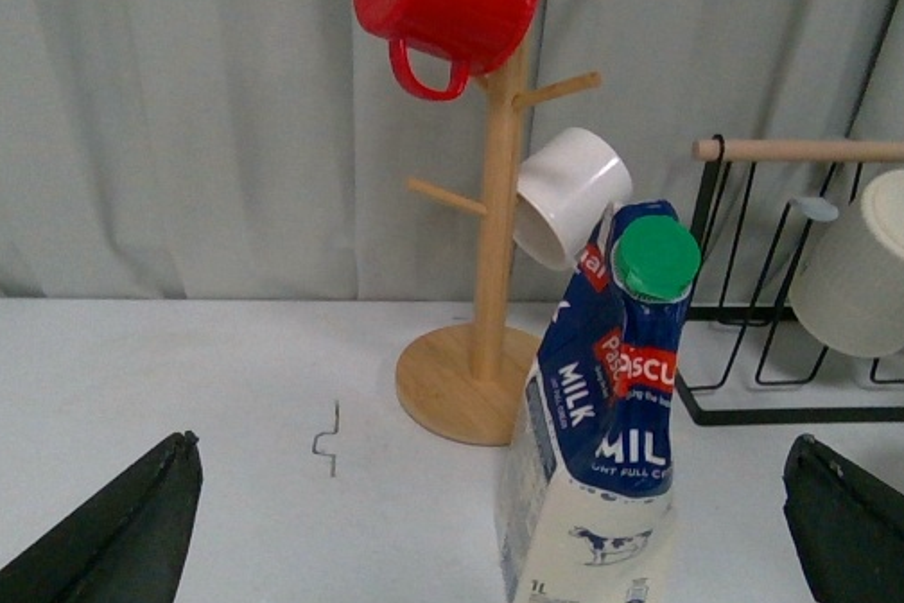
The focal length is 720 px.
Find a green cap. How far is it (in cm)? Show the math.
Location: (655, 255)
Endpoints: (621, 240), (693, 276)
Apparent size = sqrt((693 - 621)^2 + (276 - 240)^2) = 80 px
Actual size: about 2.8 cm
Depth = focal length * actual size / apparent size = 720 * 2.8 / 80 = 25.2 cm
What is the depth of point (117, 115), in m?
0.494
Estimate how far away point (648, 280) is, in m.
0.253
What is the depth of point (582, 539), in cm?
30.4
